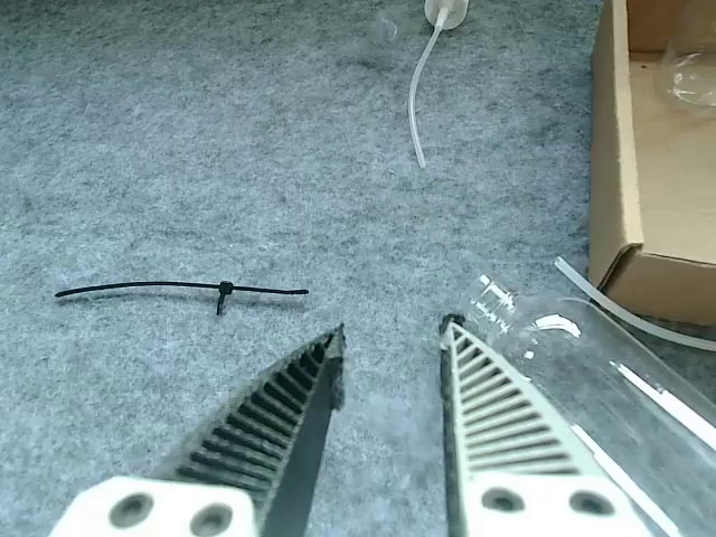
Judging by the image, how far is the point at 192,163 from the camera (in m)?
0.249

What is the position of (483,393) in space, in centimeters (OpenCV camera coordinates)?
(2.5, 2.5, 10.1)

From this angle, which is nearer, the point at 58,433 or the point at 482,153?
the point at 58,433

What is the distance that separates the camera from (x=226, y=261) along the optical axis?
0.711 feet

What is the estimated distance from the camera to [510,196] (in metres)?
0.217

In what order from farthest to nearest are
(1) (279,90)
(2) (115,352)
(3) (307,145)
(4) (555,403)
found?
(1) (279,90)
(3) (307,145)
(2) (115,352)
(4) (555,403)

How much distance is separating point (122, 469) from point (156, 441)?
1.4cm

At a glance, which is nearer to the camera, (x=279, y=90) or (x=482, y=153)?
(x=482, y=153)

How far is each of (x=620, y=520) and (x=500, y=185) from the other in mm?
168

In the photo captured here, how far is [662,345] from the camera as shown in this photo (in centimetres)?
17.7

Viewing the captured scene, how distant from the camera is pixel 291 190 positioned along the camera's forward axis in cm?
23.3

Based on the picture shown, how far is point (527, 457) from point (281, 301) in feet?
0.440

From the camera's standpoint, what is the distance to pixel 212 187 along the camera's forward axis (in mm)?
240

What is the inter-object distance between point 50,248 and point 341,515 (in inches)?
6.89

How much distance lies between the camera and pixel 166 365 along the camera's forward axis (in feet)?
0.640

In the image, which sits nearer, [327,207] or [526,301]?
[526,301]

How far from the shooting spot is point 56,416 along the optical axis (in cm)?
19.0

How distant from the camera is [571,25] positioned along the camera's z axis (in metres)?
0.269

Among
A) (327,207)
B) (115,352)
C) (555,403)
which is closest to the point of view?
(555,403)

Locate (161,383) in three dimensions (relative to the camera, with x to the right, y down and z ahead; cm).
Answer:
(-7.4, 4.4, 19.1)

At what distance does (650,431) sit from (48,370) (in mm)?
220

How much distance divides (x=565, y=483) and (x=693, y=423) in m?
0.120

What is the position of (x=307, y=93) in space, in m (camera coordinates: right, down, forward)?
(-0.027, -0.092, 0.266)
